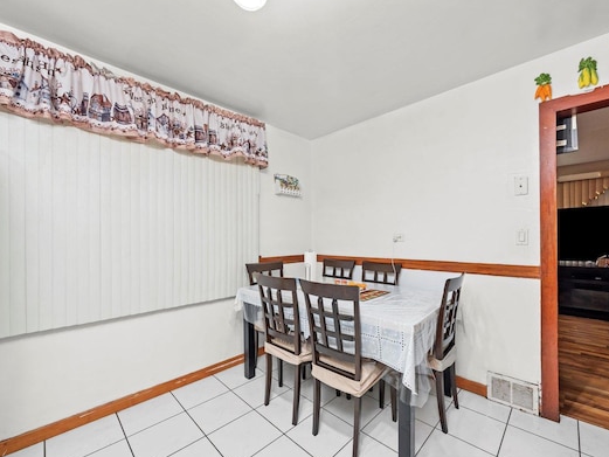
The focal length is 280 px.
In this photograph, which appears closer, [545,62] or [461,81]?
[545,62]

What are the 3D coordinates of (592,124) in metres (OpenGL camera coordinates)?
(3.09, 1.11, -2.78)

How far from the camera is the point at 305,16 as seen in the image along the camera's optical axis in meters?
1.67

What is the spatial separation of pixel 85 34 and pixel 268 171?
1715mm

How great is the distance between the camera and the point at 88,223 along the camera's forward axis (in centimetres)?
208

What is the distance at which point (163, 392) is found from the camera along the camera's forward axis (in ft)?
7.68

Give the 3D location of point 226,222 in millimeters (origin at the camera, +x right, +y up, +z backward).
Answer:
(-734, 49, -2791)

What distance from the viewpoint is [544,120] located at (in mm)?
1865

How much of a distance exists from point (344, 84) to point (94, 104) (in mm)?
1843

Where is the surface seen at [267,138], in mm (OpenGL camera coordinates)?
(-392, 994, -3208)

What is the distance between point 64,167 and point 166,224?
2.34ft

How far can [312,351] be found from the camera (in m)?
1.74

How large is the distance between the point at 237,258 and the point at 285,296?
899 millimetres

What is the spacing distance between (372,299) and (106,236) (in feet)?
6.40

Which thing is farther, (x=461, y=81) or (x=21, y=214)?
(x=461, y=81)

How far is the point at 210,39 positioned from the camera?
192 centimetres

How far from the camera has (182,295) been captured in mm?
2488

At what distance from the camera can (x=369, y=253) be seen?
300cm

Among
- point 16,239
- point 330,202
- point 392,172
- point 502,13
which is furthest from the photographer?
point 330,202

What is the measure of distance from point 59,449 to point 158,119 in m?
2.29

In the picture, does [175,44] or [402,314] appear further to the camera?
[175,44]

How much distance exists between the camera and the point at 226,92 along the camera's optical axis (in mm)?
2628

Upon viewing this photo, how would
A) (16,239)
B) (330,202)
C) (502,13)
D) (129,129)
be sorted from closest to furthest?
1. (502,13)
2. (16,239)
3. (129,129)
4. (330,202)
